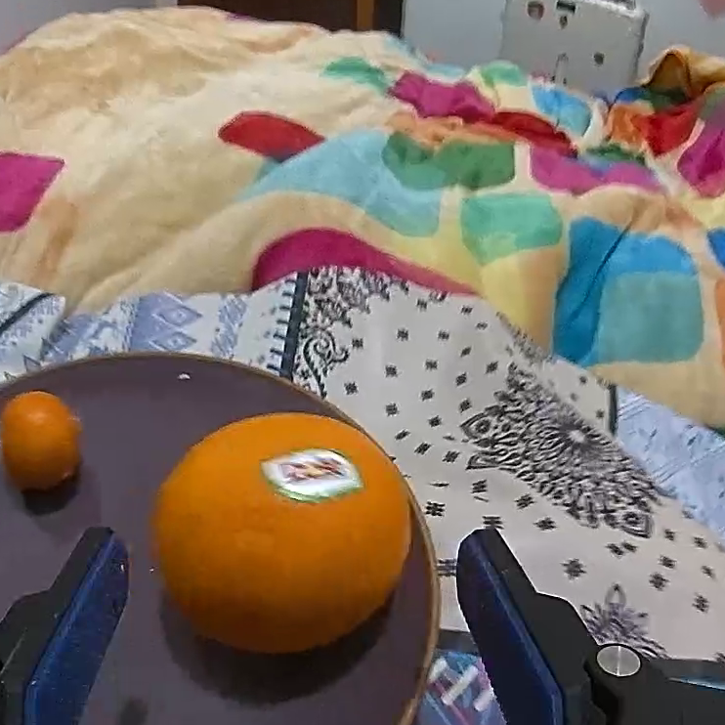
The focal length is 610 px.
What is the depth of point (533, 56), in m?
1.242
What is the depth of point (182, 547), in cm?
13.4
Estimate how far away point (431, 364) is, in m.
0.301
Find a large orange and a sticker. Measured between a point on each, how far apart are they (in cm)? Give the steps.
Large orange: at (281, 523), depth ≈ 12.8 cm
Sticker: at (303, 475), depth ≈ 13.5 cm
Offset in the image plane ≈ 1.1 cm
Depth offset = 13.5 - 12.8 = 0.7 cm
Straight-line distance = √(offset in the image plane² + depth offset²) = √(1.1² + 0.7²) = 1.3 cm
